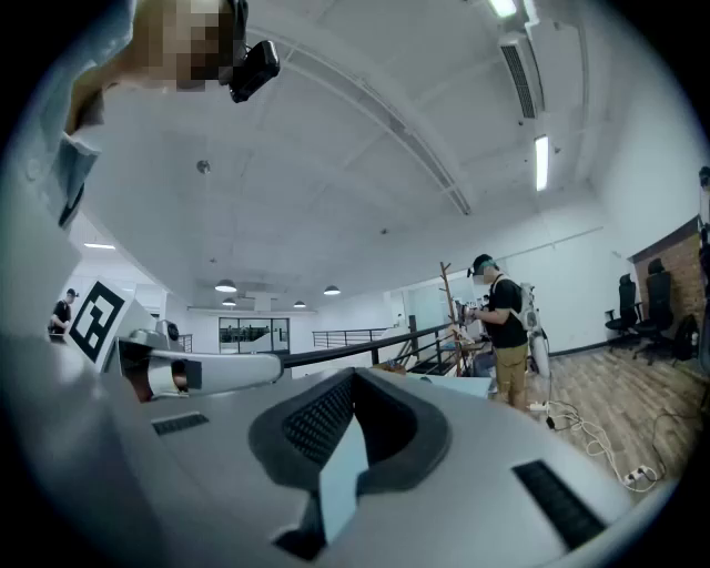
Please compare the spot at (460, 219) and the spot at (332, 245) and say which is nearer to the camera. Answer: The spot at (460, 219)
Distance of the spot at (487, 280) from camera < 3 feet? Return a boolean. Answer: False
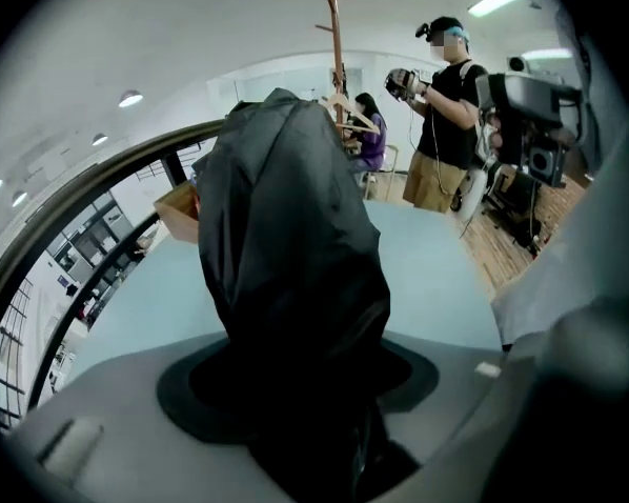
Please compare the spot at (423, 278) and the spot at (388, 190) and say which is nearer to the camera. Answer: The spot at (423, 278)
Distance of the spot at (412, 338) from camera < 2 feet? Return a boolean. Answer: True
